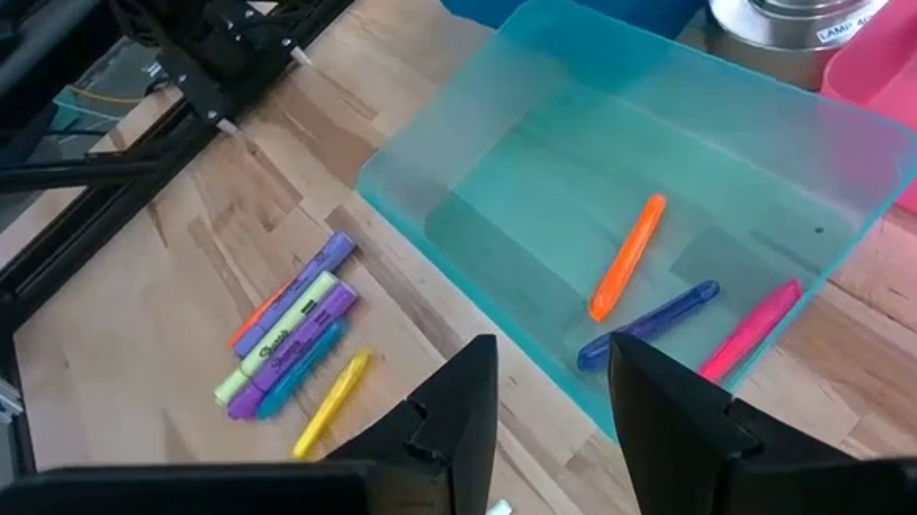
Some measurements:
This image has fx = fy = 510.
To group a napkin with the blue marker at pixel column 279, row 393, which side of the photo, left or right, should it be placed on?
left
If a cursor that belongs on the orange marker at pixel column 631, row 251 sat on the blue marker at pixel column 279, row 393 instead, which way would it be off, right or left?
left
After a horizontal flip (left swapped with right), which half of the image would the orange marker at pixel column 631, row 251 be in, right or left?
left
